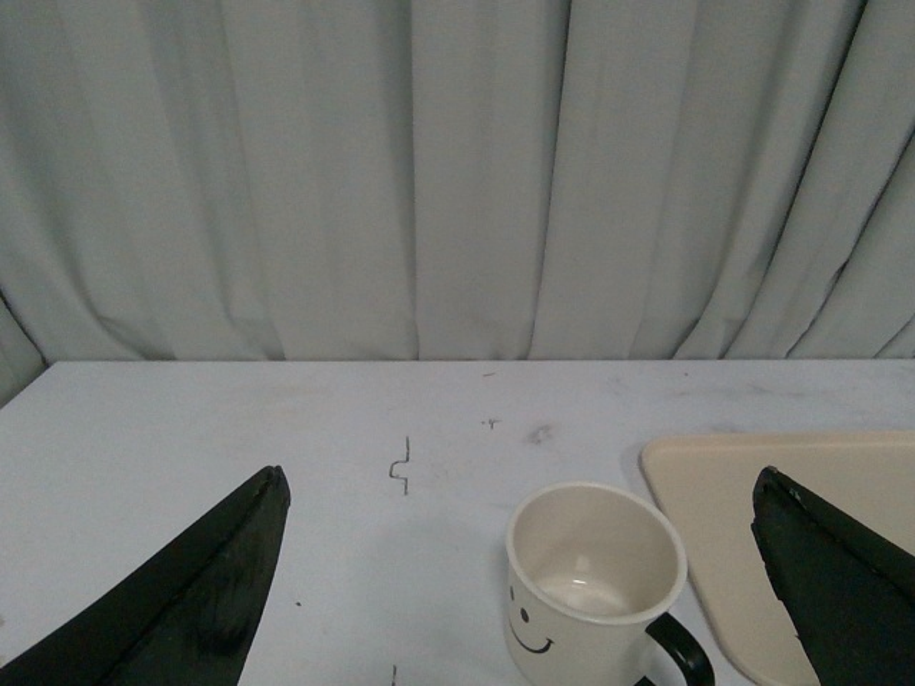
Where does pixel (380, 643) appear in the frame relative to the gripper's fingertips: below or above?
Pixel (380, 643) appears below the gripper's fingertips in the frame.
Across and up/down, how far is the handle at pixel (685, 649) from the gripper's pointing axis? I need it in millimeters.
It's 97 millimeters right and 181 millimeters down in the gripper's frame.
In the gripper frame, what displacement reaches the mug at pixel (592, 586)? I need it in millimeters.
The hand-frame displacement from the fingertips to the mug at pixel (592, 586) is 82 millimeters right, 257 millimeters down and 173 millimeters forward.
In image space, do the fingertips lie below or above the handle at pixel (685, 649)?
In the picture, the fingertips are above the handle at pixel (685, 649).
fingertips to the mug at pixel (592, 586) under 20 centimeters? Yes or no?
No
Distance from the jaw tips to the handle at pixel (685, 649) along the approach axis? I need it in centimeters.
Still 8.0 centimeters.
